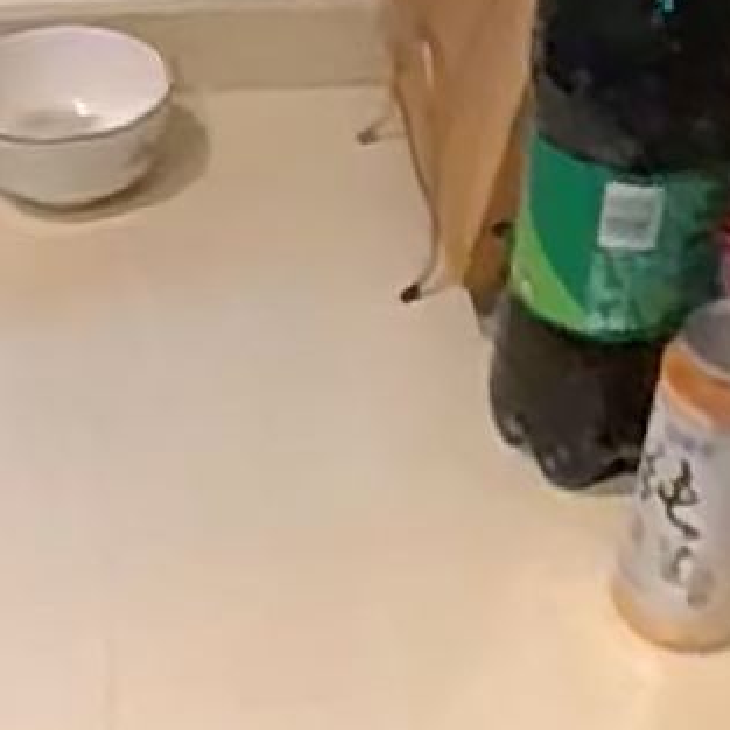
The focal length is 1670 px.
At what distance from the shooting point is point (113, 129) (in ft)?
3.21

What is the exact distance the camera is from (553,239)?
0.78 m

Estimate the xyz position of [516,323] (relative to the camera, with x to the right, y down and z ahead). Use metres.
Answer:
(0.073, -0.020, 0.812)

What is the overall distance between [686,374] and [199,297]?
384mm

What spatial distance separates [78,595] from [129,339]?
20.9cm

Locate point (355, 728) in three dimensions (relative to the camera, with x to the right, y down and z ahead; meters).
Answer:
(-0.004, 0.168, 0.758)

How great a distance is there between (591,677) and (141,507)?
25.9 cm

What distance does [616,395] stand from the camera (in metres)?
0.81

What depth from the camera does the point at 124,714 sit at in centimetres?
75.0

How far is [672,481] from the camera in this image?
710 millimetres

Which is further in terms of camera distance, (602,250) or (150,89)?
(150,89)

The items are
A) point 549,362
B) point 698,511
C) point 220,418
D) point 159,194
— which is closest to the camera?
point 698,511

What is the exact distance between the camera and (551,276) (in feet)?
2.58

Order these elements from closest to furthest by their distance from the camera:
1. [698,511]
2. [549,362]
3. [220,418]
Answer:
[698,511], [549,362], [220,418]

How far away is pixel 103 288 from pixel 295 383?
0.15 meters

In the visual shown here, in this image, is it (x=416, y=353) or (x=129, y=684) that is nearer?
(x=129, y=684)

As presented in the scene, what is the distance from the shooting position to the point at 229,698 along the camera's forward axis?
30.10 inches

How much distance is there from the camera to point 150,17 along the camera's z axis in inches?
42.47

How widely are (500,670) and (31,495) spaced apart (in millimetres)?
288

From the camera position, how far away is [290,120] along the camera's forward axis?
110.7 centimetres

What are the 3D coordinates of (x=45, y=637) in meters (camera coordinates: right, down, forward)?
(-0.154, 0.132, 0.794)

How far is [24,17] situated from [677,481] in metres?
0.54

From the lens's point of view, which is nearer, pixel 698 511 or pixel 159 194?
pixel 698 511
